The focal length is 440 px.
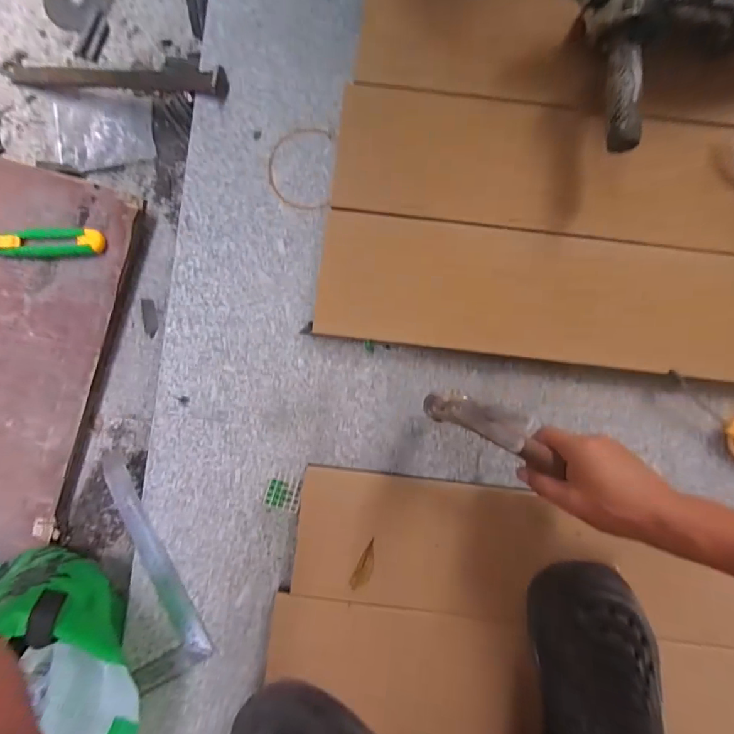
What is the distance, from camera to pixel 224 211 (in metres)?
0.534

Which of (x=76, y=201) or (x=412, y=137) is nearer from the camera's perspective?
(x=412, y=137)

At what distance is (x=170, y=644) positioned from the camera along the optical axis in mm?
518

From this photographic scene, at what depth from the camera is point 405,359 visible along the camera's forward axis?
535 millimetres

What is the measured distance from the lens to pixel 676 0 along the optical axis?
1.436 ft

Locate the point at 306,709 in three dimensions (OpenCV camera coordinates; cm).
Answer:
(-6.4, 35.4, 45.9)

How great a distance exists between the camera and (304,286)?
1.755ft

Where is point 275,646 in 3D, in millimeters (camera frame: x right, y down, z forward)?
(-103, 313, 494)

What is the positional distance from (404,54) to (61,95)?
48.5 centimetres

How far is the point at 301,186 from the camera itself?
533mm

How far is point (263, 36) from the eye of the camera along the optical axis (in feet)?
1.752

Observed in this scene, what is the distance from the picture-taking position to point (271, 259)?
0.533 meters

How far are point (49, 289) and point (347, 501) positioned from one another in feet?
1.566

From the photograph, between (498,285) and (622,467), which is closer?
(622,467)

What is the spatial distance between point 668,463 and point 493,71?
0.495 metres

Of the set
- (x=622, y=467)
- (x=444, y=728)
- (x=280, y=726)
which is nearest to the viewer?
(x=622, y=467)

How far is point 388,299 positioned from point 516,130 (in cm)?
23.8

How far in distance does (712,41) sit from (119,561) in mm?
937

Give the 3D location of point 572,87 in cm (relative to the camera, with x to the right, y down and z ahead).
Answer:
(22.1, -30.2, 47.0)

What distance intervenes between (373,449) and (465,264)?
0.254 m

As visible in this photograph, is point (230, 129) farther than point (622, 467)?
Yes

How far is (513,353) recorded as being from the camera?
533 mm

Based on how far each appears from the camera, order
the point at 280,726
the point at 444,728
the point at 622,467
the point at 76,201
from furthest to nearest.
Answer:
1. the point at 76,201
2. the point at 444,728
3. the point at 280,726
4. the point at 622,467
